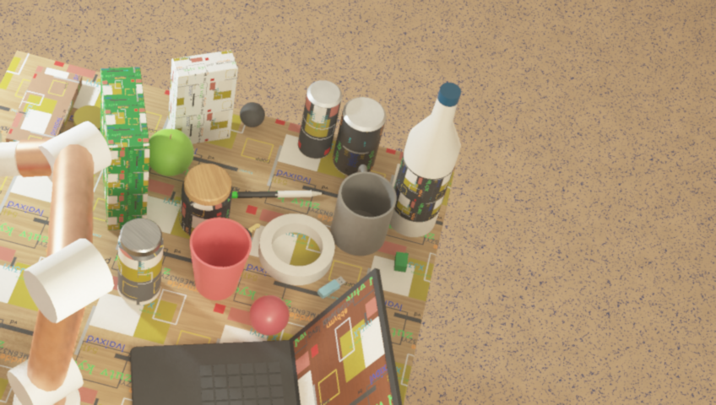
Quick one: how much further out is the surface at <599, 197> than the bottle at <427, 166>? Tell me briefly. by 4.7 ft
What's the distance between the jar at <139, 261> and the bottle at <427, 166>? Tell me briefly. About 1.4 ft.
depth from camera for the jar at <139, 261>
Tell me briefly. Estimated at 6.1 ft.
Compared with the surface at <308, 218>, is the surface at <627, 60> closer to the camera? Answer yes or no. No
